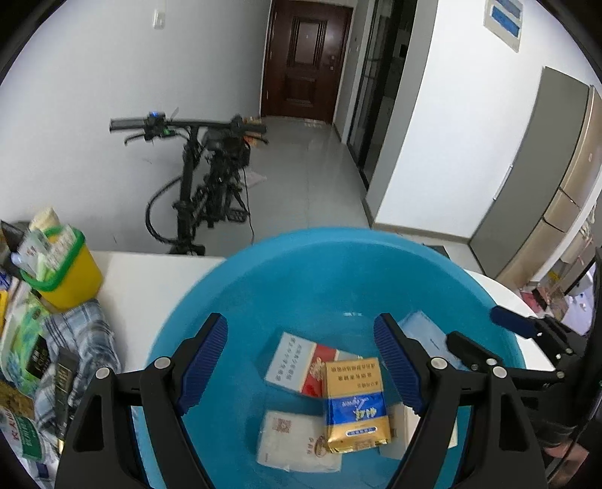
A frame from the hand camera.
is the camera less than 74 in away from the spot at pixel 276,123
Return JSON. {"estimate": false}
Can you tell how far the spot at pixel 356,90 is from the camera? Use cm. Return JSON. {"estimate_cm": 227}
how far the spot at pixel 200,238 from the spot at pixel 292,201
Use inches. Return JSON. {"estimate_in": 29}
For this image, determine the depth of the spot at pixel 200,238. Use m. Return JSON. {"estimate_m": 1.29}
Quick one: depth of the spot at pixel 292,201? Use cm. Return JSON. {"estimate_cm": 170}
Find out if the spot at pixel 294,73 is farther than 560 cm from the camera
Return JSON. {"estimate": false}
